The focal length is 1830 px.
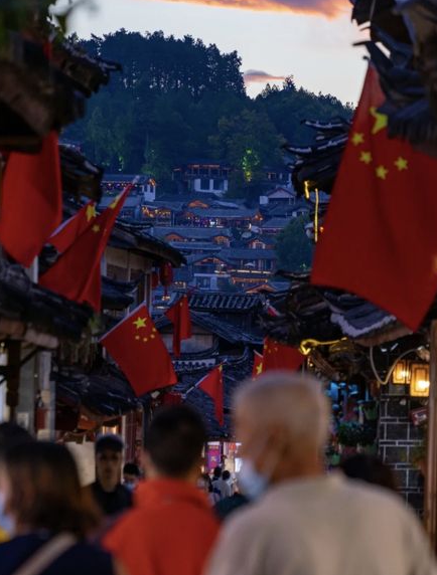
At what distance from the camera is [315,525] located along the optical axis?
18.6ft

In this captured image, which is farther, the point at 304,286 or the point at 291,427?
the point at 304,286

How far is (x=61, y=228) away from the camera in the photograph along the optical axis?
77.9ft

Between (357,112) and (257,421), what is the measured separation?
901 cm

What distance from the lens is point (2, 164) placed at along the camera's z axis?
54.4ft

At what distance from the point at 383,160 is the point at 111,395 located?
20723 millimetres

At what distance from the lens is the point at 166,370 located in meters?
30.0

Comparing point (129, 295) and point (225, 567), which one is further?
point (129, 295)

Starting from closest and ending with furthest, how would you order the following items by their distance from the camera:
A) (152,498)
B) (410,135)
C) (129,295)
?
(152,498) < (410,135) < (129,295)

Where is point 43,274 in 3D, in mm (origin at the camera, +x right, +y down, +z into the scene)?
(-2002, -144, 21013)

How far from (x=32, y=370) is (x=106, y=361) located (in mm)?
14117

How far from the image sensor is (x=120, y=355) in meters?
29.7

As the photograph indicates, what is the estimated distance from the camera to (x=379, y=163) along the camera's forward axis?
46.5ft

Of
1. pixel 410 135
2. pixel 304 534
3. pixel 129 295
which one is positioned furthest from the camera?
pixel 129 295

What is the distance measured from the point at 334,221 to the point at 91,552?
310 inches

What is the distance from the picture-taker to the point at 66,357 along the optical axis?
30.4 meters

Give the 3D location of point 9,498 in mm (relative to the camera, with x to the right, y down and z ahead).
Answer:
(-767, 775, 6731)

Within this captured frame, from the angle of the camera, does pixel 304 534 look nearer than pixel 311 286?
Yes

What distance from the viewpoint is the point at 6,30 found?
32.4 ft

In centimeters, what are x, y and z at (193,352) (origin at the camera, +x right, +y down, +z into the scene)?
(-104, 273, 7699)

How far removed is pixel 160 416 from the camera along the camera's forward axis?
8.04 m

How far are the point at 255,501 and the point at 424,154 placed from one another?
8418mm

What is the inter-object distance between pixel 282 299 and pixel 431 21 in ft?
85.1
